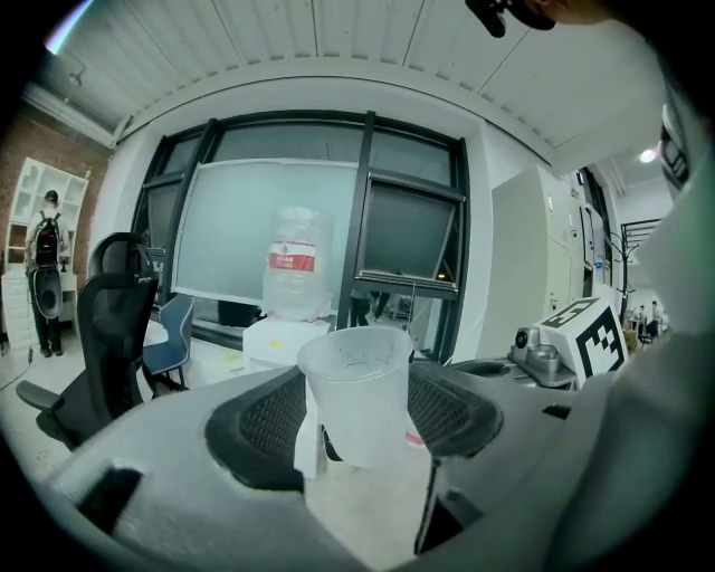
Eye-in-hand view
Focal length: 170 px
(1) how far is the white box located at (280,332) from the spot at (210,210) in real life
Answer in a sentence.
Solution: Measured in 3D, the distance from the spot at (210,210) to the white box located at (280,332) is 144.6 cm.
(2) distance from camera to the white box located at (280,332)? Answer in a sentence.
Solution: The white box located at (280,332) appears at a camera distance of 56.5 cm.
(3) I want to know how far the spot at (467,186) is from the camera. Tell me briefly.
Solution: The spot at (467,186) is at a depth of 119.4 cm.
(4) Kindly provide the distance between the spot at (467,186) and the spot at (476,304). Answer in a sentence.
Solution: The spot at (467,186) and the spot at (476,304) are 102.2 cm apart.
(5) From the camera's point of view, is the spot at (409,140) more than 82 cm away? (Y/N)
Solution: Y.
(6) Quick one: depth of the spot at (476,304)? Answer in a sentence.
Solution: The z-distance from the camera to the spot at (476,304) is 106.6 cm.
